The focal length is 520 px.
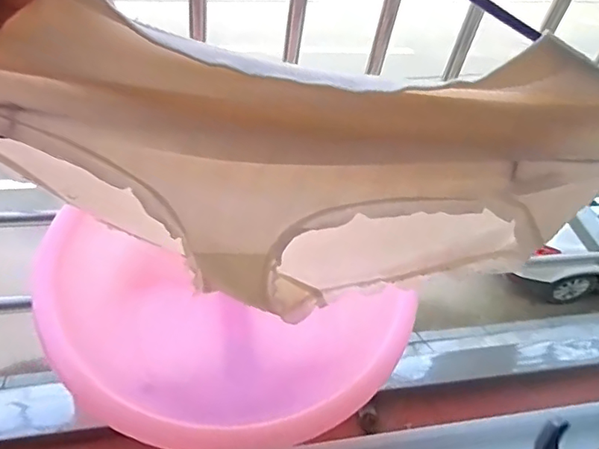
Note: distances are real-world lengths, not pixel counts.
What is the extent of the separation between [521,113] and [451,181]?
6.0 centimetres

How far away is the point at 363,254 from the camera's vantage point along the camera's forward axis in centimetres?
39.7

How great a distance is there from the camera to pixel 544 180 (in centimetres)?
30.8

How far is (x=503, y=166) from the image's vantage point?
306mm

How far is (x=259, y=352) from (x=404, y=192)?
303mm

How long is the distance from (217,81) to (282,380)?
37.6 centimetres

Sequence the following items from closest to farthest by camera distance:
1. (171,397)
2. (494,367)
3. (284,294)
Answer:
(284,294), (171,397), (494,367)

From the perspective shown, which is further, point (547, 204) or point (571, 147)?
point (547, 204)

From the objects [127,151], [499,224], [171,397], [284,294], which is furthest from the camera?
[171,397]

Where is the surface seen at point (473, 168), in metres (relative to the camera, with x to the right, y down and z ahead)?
(0.104, -0.035, 0.309)

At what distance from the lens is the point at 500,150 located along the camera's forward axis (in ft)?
0.977

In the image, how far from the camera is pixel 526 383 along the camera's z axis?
56.5 centimetres

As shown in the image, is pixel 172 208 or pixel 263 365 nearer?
pixel 172 208

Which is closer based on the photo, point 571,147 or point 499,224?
point 571,147

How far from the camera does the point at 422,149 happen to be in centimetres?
29.9

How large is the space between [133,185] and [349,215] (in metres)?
0.138

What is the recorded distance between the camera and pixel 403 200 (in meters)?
0.328

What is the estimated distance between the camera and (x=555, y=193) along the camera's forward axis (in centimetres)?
31.5

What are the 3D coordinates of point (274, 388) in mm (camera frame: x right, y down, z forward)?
(-24, 159, 553)

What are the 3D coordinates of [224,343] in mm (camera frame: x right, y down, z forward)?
(-77, 117, 560)

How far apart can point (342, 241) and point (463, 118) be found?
0.464ft

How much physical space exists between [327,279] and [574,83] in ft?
0.746

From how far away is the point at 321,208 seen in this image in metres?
0.335
